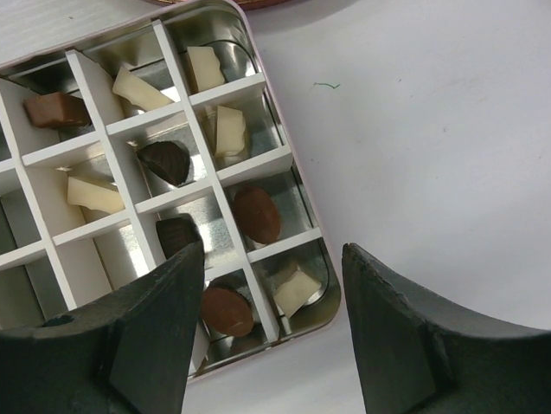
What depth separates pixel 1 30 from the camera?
238 mm

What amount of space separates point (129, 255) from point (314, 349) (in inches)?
5.23

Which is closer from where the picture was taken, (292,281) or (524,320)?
(292,281)

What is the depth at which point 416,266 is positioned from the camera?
246mm

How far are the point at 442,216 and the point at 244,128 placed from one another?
142 mm

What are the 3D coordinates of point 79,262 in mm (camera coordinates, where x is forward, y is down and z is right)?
(200, 30, -106)

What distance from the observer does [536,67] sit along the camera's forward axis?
0.818 ft

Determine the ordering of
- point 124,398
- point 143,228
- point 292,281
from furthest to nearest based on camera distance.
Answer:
point 292,281 > point 143,228 > point 124,398

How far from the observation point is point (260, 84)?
0.644 ft

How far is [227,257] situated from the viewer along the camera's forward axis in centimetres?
22.5

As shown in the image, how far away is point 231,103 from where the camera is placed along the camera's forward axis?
0.688 ft

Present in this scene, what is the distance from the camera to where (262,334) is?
21.1cm

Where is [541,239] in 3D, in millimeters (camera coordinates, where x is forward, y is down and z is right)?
(249, 22, 179)

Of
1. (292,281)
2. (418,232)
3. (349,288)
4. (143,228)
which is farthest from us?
(418,232)

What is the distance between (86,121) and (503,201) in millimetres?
272

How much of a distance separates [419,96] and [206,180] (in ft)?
0.51

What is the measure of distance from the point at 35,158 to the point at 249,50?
132mm

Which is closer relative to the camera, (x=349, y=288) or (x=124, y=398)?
(x=124, y=398)

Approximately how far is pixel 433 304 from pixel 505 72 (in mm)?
231

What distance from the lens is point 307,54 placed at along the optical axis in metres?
0.24

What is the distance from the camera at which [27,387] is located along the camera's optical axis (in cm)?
4.9

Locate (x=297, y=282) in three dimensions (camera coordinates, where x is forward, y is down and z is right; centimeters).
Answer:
(21.0, 4.3, 1.2)

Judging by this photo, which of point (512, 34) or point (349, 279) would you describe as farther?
point (512, 34)
